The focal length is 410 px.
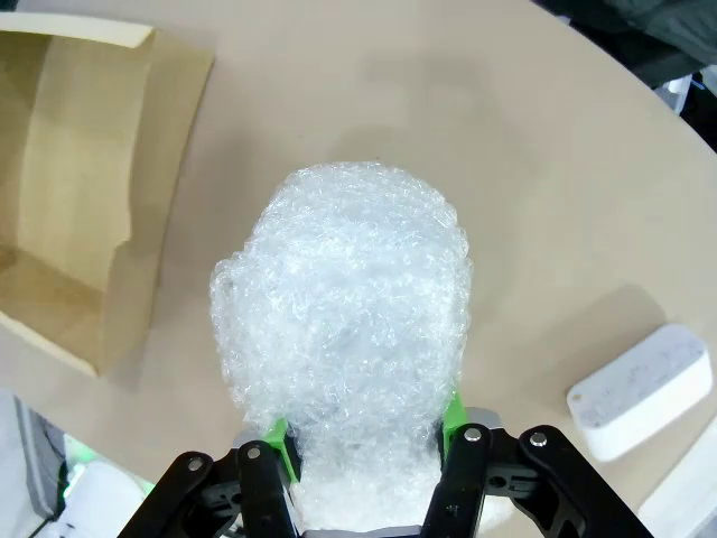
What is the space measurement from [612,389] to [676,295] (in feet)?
0.368

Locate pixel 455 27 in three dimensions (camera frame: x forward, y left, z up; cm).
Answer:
(24.3, -6.5, 17.3)

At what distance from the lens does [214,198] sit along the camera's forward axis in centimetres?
29.2

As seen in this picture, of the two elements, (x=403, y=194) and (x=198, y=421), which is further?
(x=198, y=421)

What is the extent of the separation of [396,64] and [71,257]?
0.324m

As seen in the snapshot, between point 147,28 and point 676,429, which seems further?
point 676,429

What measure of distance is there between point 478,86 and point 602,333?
0.768 feet

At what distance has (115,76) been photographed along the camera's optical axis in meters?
0.257

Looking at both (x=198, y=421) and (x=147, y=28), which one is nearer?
(x=147, y=28)

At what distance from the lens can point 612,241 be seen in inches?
11.41

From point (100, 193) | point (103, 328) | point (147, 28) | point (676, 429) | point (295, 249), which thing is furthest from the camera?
point (676, 429)

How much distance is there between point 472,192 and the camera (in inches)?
11.15

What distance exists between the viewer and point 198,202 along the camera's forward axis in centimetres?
29.3

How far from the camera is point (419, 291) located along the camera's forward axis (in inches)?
4.43

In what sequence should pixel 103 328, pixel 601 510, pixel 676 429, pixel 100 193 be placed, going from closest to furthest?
pixel 601 510
pixel 103 328
pixel 100 193
pixel 676 429

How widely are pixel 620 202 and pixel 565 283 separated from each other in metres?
0.081

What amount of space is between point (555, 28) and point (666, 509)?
0.543m

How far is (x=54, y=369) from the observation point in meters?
0.358

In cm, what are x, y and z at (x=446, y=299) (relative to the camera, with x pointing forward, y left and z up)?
(11.4, -2.4, -0.7)

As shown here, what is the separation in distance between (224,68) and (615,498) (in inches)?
12.49

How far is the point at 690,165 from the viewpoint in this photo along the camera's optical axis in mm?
263

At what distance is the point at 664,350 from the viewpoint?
288 millimetres

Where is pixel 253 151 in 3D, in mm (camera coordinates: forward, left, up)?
(279, 79, 89)
